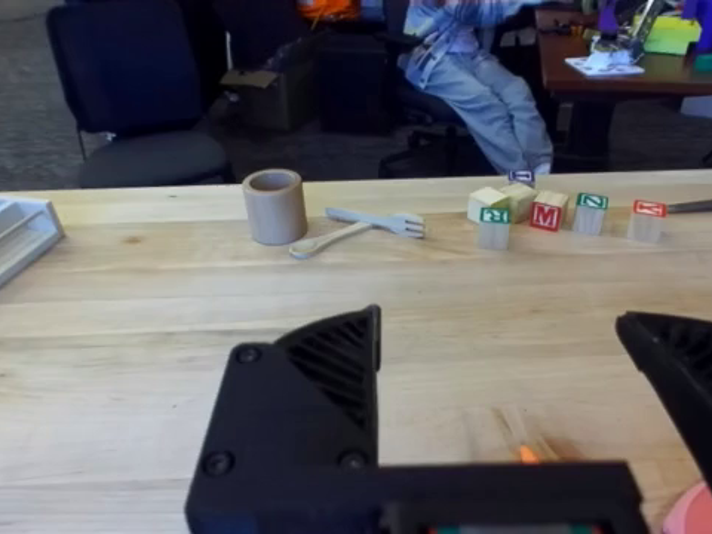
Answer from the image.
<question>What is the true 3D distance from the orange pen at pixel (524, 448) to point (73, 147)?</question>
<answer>roughly 347.5 centimeters</answer>
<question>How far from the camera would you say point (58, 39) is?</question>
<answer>roughly 188.3 centimeters</answer>
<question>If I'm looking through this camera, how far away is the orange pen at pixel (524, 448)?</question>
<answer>roughly 33.5 centimeters</answer>
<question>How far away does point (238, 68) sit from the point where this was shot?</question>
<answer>roughly 318.5 centimeters</answer>
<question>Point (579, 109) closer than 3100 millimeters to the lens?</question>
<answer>yep</answer>
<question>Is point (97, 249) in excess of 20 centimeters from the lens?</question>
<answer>yep</answer>
